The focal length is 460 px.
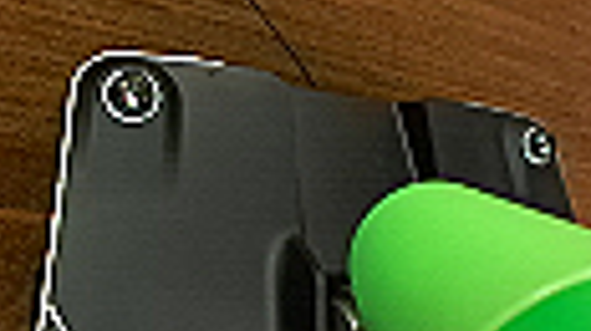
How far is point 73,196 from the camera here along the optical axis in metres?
0.406

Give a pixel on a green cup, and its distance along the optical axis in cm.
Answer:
[506, 282], 12.7 cm

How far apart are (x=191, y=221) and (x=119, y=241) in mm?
64

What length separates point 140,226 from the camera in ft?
1.369

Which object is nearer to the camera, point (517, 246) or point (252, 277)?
point (517, 246)

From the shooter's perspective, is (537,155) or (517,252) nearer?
(517,252)

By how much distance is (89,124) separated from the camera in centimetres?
42.9

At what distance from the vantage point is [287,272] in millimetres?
442

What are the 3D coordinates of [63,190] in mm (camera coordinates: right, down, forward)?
(-202, 22, 404)

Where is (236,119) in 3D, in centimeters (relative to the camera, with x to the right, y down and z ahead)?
(-6.1, -4.8, 48.4)

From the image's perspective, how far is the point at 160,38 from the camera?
0.572 meters

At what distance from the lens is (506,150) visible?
64.4 centimetres

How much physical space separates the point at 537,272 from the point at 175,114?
1.284 feet

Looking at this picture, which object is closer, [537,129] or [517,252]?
[517,252]

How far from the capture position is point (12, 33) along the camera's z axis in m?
0.510

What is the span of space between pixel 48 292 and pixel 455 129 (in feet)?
1.667

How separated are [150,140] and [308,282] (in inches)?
7.95

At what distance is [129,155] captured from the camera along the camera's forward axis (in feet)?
1.419
